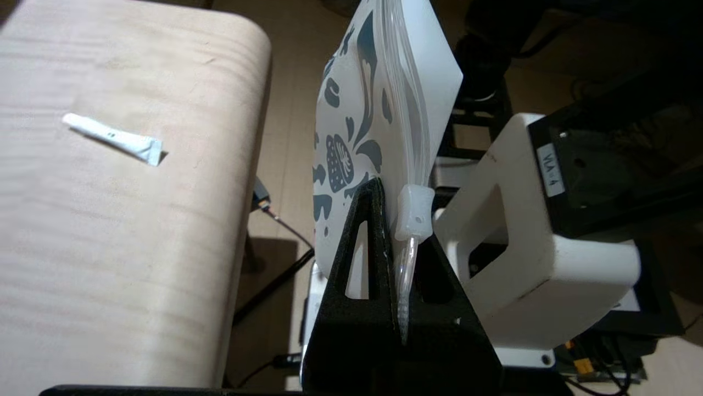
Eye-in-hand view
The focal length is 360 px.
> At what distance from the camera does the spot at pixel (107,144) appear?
261 millimetres or so.
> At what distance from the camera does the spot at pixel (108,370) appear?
197 millimetres or so.
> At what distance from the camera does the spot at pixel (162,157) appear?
263 millimetres or so.
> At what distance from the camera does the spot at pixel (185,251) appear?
237 millimetres or so.
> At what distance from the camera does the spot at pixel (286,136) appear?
1193 millimetres or so.
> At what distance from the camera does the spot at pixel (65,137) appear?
259 millimetres or so.
